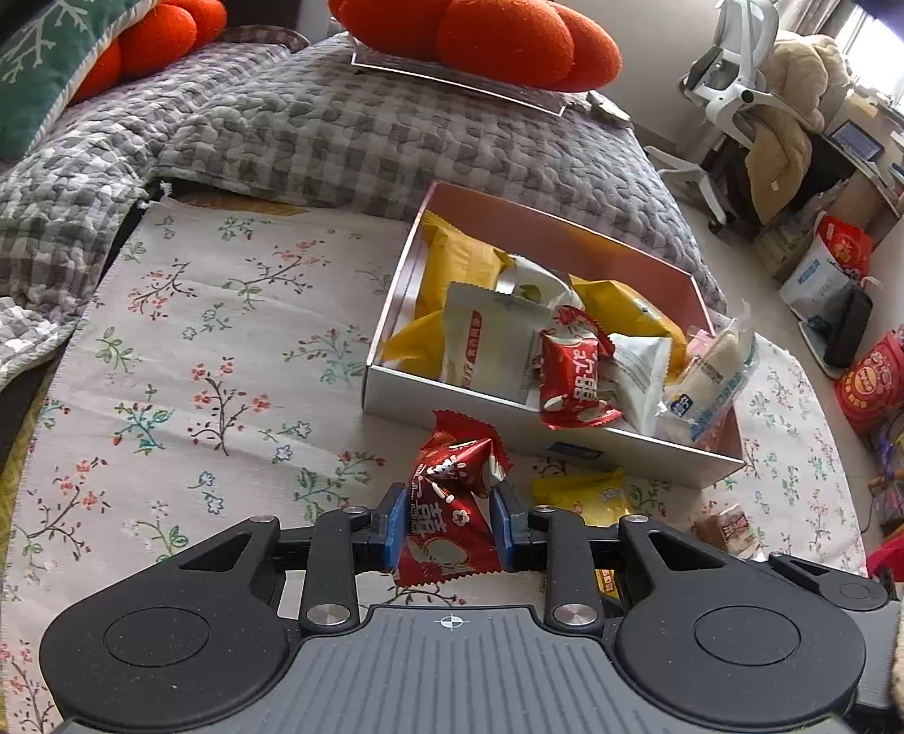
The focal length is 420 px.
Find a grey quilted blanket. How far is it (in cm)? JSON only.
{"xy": [312, 131], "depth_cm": 28.7}
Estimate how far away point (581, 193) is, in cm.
33.5
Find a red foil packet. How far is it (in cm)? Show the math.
Pixel: (463, 459)
Endpoints: (447, 579), (469, 418)
Size in the image = √((469 - 447)² + (579 - 418)²) = 162 px
True size ≈ 5.8 cm
Depth = focal length × true size / size in the image = 420 × 5.8 / 162 = 15.0 cm
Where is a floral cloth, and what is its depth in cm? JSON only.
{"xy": [202, 403], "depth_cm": 20.7}
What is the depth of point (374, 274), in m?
0.292
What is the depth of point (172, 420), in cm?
19.6
